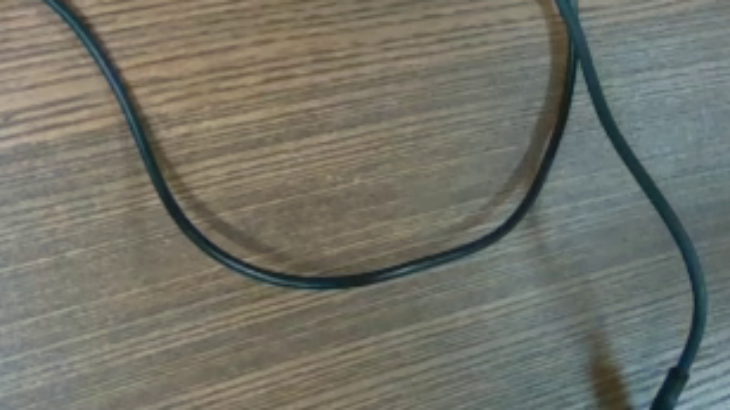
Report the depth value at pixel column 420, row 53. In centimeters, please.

24.6

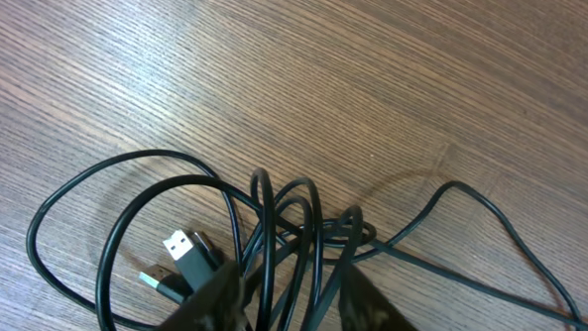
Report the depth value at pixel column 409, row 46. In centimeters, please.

18.9

